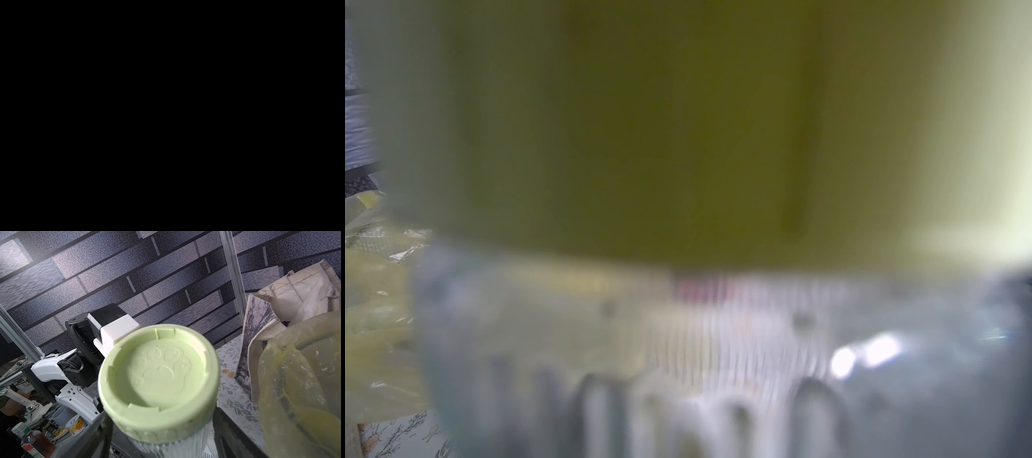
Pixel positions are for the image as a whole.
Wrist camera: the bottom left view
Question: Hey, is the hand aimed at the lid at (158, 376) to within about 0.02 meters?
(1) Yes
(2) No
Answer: (2)

